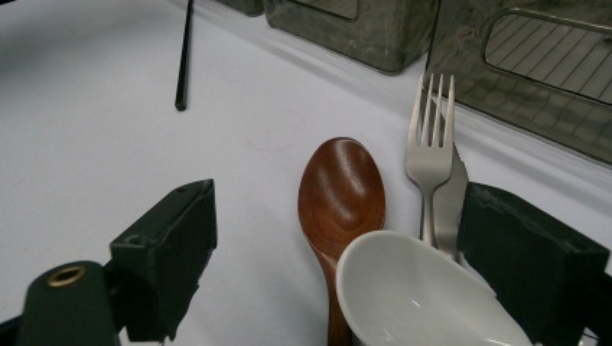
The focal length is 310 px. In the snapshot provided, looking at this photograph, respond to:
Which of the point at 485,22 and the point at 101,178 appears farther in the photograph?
the point at 101,178

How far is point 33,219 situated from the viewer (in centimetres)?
17.3

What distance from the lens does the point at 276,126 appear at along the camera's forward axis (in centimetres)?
20.2

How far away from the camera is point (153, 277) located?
0.06 meters

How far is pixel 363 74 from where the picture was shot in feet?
0.75

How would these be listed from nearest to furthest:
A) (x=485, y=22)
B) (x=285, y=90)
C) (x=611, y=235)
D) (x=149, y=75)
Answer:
(x=611, y=235), (x=485, y=22), (x=285, y=90), (x=149, y=75)

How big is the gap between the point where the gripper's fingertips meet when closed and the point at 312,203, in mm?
35

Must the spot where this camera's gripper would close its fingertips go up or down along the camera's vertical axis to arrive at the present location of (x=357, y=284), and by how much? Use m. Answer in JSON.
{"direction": "down", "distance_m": 0.028}

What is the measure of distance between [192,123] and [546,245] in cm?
20.2

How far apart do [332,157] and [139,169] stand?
120 millimetres

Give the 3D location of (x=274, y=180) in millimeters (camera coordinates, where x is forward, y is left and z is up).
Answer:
(173, 16, -4)

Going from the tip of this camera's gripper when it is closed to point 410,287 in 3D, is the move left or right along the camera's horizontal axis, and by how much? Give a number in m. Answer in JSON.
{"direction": "right", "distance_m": 0.028}

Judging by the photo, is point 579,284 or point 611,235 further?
point 611,235

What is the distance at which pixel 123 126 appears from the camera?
8.65 inches

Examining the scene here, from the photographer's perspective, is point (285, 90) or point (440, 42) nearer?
point (440, 42)

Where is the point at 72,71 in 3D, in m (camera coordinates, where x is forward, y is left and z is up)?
(0.279, 0.209, 0.093)

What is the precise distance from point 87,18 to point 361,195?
0.40m

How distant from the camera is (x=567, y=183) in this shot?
0.15m

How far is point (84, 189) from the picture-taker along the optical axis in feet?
0.60

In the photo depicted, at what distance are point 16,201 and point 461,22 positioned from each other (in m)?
0.27

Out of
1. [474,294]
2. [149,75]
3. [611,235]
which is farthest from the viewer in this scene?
[149,75]

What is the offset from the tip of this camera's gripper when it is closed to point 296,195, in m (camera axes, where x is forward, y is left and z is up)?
(0.053, 0.013, -0.003)

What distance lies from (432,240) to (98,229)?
6.56 inches

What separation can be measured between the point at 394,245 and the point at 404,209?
1.74 inches

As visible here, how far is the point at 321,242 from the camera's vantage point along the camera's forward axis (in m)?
0.14

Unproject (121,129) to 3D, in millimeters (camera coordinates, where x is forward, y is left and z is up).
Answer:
(218, 128, 32)

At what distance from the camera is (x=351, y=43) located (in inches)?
9.10
